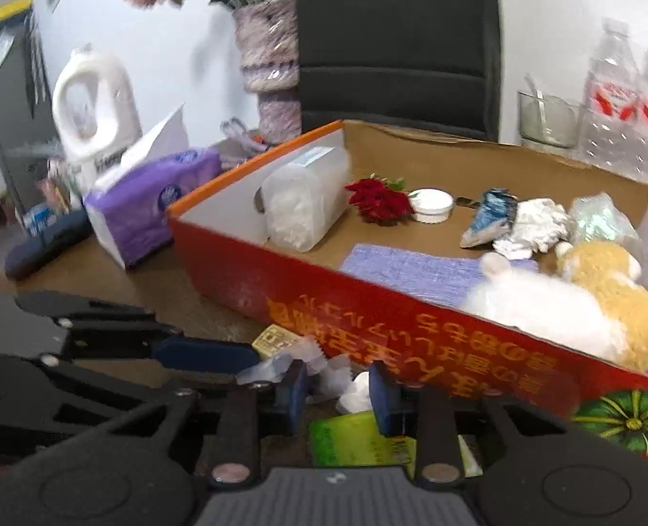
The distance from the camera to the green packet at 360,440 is 13.8 centimetres.
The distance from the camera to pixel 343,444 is 13.7 centimetres.
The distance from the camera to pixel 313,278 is 16.8 centimetres.
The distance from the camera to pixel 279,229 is 29.9 centimetres.
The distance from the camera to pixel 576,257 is 18.0 centimetres.
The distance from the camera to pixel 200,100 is 81.5 centimetres.
